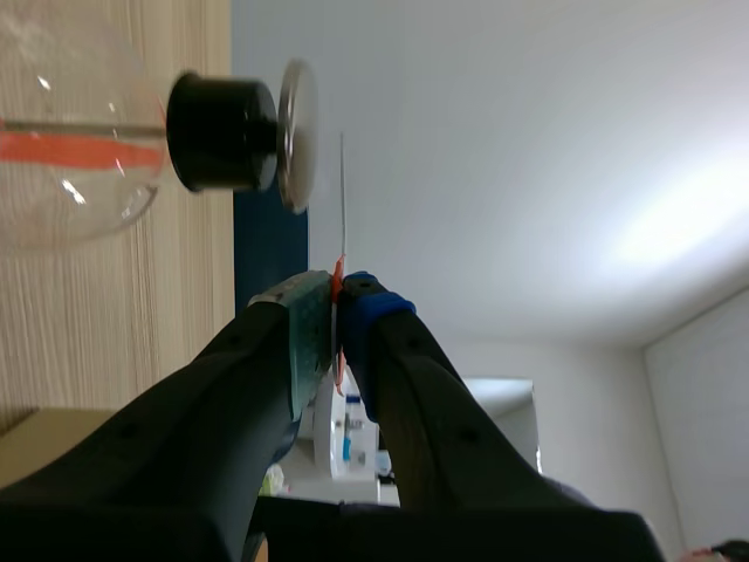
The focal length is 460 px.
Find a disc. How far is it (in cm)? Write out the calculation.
Position in the image: (295, 134)
Edges: (298, 59), (298, 212)
Size in the image = 212 - 59 = 153 px
Actual size ~ 4.7 cm
Depth = focal length * actual size / size in the image = 460 * 4.7 / 153 = 14.1 cm
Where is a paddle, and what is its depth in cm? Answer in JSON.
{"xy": [342, 199], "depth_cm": 156.3}
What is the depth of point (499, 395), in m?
2.731
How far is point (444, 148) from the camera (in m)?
1.324
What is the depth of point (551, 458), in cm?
248.8
